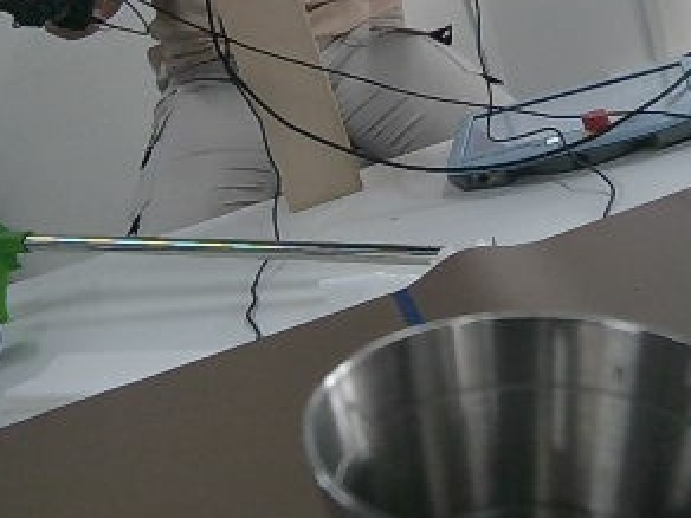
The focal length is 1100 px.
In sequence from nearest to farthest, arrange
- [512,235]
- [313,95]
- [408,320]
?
[408,320] → [512,235] → [313,95]

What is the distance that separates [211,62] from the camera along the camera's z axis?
5.571 ft

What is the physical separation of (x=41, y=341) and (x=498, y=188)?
501 mm

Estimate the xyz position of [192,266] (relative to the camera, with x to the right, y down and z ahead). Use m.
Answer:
(-0.169, 0.007, 1.253)

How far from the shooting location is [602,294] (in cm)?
61.8

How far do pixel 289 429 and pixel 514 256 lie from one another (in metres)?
0.20

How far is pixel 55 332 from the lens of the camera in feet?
3.90

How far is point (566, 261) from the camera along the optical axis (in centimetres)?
67.9

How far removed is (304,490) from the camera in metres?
0.53

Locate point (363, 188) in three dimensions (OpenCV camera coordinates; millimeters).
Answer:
(22, -86, 1331)

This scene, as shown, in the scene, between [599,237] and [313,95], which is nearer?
[599,237]

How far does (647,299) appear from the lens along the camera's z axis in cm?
59.7

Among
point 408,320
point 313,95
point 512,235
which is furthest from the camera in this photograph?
point 313,95

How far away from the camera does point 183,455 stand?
60.6cm

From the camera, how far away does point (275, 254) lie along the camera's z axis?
3.495 ft

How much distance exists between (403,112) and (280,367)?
3.234ft

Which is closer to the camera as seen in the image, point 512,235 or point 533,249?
point 533,249

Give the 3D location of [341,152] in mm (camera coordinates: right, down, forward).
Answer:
(-4, -126, 1301)

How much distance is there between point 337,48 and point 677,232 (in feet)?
3.60

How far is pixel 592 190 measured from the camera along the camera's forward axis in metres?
1.08

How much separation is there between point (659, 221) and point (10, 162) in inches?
81.64

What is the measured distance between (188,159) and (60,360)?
56.1 cm
